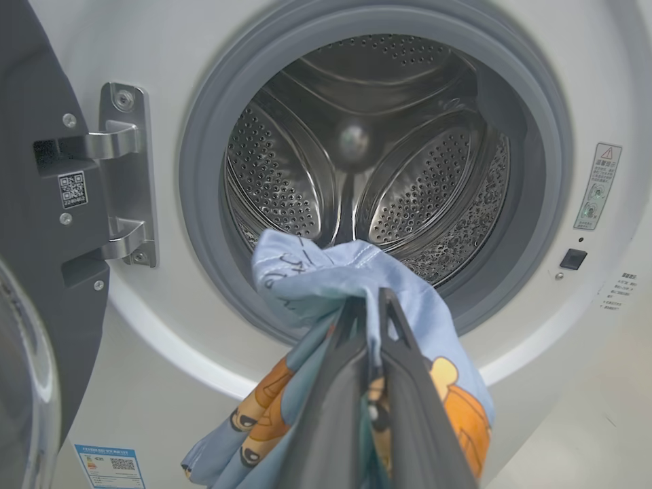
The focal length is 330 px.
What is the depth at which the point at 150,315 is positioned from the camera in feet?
0.984

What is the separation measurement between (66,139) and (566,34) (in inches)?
12.11

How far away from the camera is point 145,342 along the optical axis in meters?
0.305

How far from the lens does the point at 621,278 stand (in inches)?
10.60

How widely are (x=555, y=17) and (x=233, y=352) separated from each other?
0.372m

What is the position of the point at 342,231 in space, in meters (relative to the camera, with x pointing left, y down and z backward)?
(-0.032, -0.023, -0.591)

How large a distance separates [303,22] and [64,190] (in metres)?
0.159

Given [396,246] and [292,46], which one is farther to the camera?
[396,246]

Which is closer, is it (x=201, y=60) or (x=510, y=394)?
(x=201, y=60)

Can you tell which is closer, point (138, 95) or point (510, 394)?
point (138, 95)

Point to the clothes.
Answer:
(339, 279)

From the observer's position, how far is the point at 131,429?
0.350m

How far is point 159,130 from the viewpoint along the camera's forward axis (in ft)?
0.737

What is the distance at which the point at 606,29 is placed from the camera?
0.190m

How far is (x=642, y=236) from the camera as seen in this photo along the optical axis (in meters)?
0.249

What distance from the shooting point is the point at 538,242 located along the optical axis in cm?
27.6

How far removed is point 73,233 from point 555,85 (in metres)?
0.322

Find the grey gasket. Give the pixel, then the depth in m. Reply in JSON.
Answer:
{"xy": [204, 223], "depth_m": 0.255}

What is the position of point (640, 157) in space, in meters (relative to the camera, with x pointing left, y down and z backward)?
(-0.247, -0.069, -0.226)
